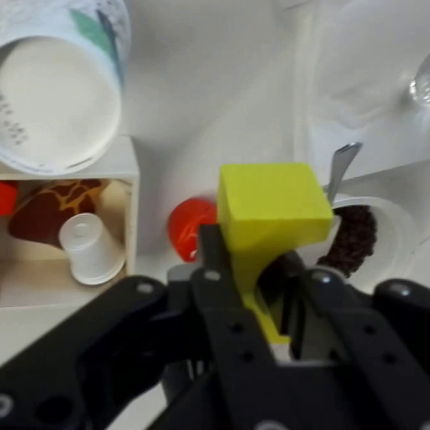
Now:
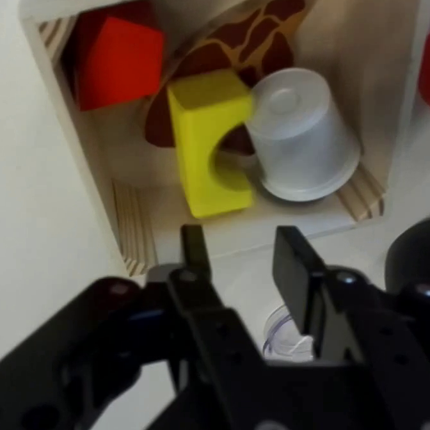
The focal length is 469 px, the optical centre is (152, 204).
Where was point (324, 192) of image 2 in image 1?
[101, 281]
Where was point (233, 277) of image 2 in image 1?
hidden
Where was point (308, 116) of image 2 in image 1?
[89, 240]
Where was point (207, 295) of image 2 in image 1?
on the gripper
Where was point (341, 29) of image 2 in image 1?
[123, 197]
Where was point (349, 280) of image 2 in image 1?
on the gripper
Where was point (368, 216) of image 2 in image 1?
hidden
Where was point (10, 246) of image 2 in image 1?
out of view
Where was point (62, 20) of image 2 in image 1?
out of view
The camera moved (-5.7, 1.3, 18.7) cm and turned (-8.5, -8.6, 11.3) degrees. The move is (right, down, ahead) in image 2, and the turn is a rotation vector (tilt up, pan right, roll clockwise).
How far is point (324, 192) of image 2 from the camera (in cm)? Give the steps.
Match in image 1: (101, 281)
Lens distortion: small
With the camera's turn undone = (101, 281) rotated by (8.5, 8.6, -11.3) degrees = (181, 212)
Disparity in x = 181 - 324 = -143 px
Pixels from centre = 181 - 152 = 29 px
Depth = (focal length * move right - pixels from centre * move ahead) / disparity = (469 * (-5.7) - 29 * 18.7) / (-143) = (-2673.3 - 542.3) / (-143) = -3215.6 / (-143) = 22.5 cm
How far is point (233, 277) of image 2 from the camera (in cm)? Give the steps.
Match in image 1: hidden, so can't triangulate
Estimated depth ≈ 32.8 cm
